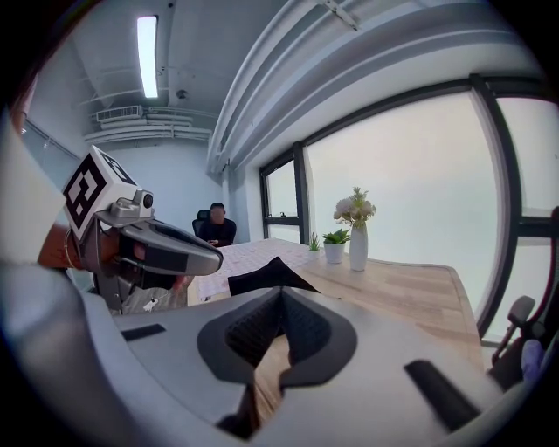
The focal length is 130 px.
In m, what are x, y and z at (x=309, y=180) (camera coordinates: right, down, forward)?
(0.300, -0.477, 1.403)

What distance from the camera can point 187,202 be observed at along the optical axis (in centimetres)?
231.5

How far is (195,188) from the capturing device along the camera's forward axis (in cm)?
239.2

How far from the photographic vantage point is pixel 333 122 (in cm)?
99.6

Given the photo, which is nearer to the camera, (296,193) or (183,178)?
(296,193)

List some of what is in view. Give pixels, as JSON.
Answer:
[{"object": "bag", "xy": [261, 274]}]

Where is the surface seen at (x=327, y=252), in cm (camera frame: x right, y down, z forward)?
(21.5, 14.1, 61.0)

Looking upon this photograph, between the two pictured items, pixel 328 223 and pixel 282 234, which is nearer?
pixel 328 223

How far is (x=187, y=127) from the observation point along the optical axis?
6.342 feet

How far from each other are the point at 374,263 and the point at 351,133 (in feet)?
3.535

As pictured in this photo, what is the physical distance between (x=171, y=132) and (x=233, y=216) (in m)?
2.153

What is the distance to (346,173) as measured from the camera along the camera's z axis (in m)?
1.063

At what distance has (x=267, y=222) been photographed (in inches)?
85.51

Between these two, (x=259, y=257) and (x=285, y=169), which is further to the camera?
(x=285, y=169)

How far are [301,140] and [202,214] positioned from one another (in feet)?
6.017

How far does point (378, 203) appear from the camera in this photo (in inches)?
34.14

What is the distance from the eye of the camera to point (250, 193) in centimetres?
208.2

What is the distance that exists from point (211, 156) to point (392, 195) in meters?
2.439
